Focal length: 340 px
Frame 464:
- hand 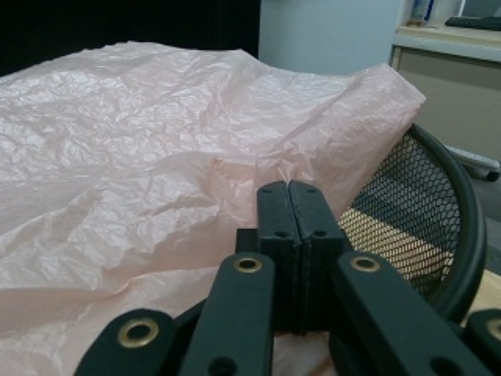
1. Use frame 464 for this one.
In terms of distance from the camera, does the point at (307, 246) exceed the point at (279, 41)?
no
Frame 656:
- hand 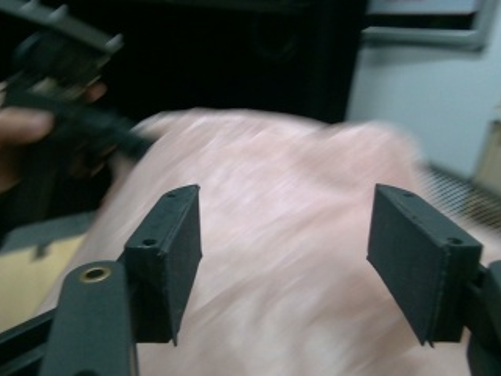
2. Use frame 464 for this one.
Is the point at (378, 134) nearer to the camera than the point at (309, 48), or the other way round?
the point at (378, 134)
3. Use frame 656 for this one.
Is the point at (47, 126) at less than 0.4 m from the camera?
yes
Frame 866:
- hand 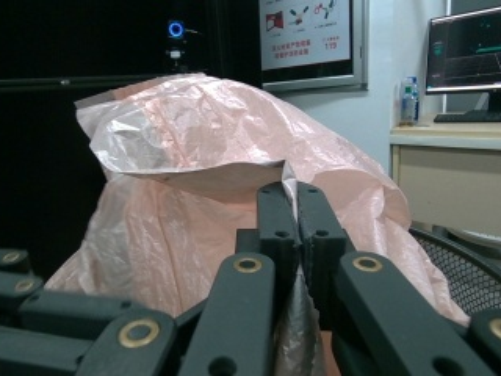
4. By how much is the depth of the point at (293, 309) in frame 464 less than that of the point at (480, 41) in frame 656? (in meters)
1.19 m
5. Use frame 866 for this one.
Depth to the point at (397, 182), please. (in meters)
1.53 m
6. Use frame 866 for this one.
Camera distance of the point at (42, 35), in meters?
1.17 m
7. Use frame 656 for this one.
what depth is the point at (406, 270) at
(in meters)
0.09 m
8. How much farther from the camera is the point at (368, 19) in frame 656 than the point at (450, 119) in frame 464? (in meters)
0.31 m
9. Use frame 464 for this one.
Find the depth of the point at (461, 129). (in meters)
1.33 m
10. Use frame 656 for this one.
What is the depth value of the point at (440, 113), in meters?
1.48 m
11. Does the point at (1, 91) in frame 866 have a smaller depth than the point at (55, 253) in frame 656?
no
